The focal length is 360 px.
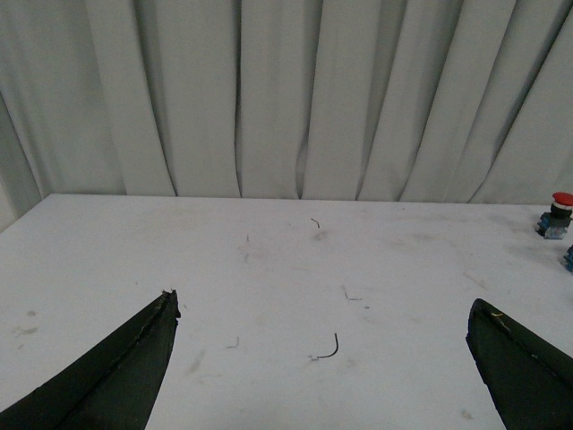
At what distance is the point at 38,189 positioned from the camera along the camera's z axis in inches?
25.90

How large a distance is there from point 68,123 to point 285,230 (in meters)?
0.41

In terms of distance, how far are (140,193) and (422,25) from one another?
1.811 feet

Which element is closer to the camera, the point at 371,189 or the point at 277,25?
the point at 277,25

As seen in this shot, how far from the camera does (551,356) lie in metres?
0.08

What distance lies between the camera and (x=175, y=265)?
0.51 meters

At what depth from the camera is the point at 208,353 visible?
385mm

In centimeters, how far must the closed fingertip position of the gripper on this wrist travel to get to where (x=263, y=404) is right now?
28.4

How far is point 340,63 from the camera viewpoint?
52.5 cm

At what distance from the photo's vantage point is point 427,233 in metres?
0.61

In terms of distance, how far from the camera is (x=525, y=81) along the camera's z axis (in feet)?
1.83

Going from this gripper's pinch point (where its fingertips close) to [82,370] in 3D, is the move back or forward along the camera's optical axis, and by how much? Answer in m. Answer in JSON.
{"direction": "back", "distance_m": 0.034}

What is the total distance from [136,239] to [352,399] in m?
0.40

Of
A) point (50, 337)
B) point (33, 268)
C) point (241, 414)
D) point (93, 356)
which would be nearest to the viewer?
point (93, 356)

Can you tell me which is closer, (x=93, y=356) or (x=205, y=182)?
(x=93, y=356)

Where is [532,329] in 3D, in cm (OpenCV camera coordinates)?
(30.1, 13.4, 43.4)

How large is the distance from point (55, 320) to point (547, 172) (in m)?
0.82

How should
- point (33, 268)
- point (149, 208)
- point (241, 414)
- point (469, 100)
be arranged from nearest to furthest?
1. point (241, 414)
2. point (33, 268)
3. point (469, 100)
4. point (149, 208)

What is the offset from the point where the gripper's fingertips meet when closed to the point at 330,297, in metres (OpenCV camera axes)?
(0.049, 0.080, 0.366)

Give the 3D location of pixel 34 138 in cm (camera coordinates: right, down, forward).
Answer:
(-43.3, -14.0, 60.7)

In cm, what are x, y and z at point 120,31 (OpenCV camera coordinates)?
(-23.5, -26.5, 49.9)

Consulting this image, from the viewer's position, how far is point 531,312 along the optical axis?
1.503 feet

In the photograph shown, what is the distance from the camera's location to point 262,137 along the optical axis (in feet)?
1.99

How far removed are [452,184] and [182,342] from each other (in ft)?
1.81

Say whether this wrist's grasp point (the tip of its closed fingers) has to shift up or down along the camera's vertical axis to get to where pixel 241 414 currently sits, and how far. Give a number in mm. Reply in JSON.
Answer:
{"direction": "down", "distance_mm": 159}

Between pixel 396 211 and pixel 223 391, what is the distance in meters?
0.46
